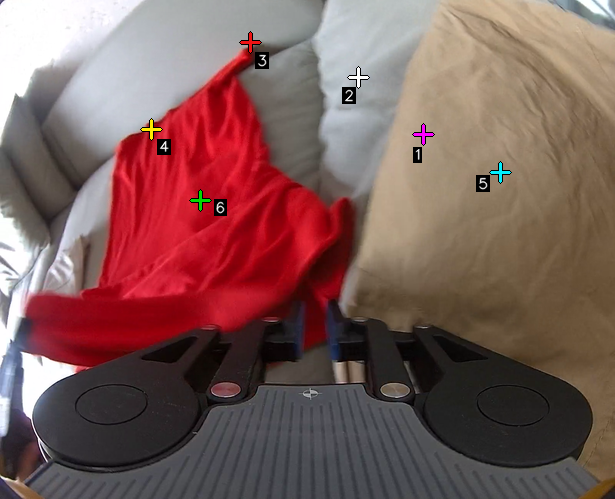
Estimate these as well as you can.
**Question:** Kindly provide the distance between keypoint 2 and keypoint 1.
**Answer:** Somewhere around 15.5 centimeters.

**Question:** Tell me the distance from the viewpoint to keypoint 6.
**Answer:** It's roughly 32.9 centimeters from the lens.

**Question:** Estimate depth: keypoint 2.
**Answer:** I'd say 25.0 centimeters.

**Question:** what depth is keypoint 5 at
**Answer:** I'd say 10.2 centimeters.

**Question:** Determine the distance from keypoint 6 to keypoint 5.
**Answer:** Roughly 31.7 centimeters in a straight line.

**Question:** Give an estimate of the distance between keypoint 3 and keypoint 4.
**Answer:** Roughly 26.6 centimeters.

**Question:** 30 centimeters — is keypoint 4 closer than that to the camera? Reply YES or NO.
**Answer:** NO

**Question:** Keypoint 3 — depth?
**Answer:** The depth is 41.9 centimeters.

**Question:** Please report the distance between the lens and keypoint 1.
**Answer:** I'd say 14.0 centimeters.

